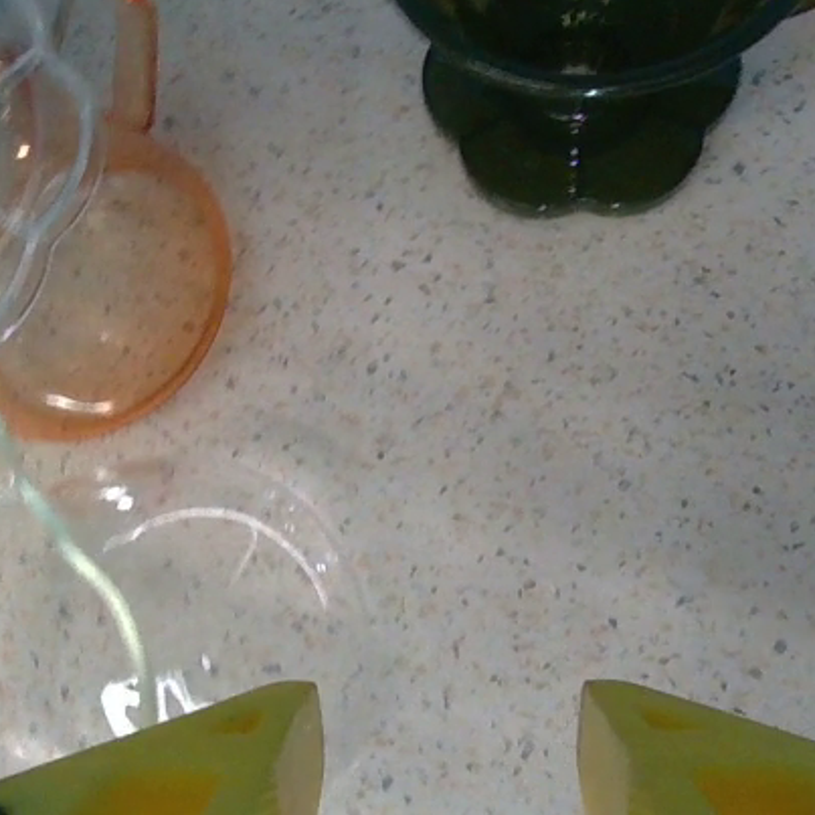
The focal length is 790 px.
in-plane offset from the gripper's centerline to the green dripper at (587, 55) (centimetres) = 4 right / 7 up
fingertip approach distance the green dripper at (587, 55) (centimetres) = 20
